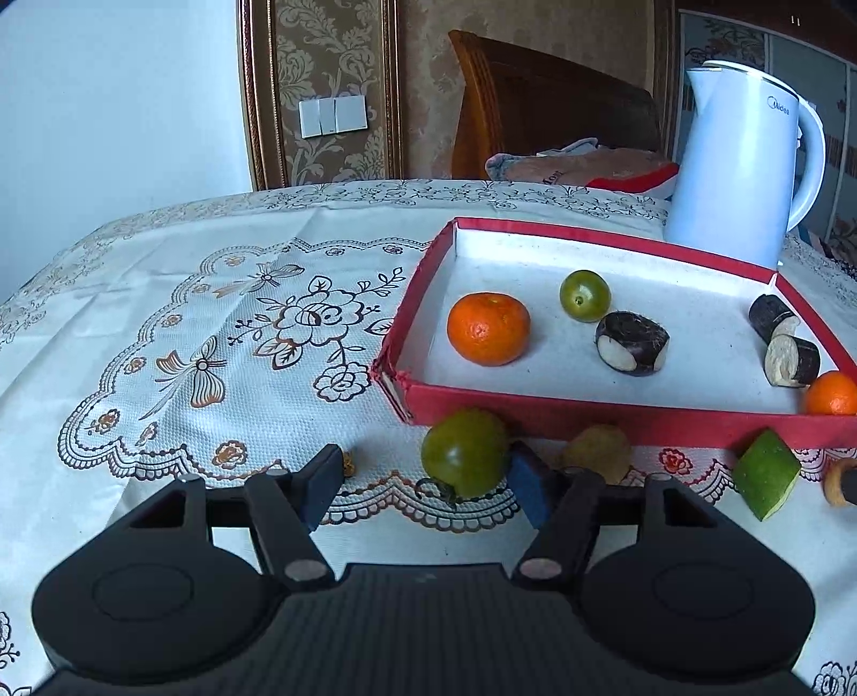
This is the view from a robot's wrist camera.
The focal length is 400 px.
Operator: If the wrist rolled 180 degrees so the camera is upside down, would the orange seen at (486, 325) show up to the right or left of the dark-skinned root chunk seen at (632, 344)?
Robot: right
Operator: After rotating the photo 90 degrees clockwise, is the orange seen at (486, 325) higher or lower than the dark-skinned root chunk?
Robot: higher
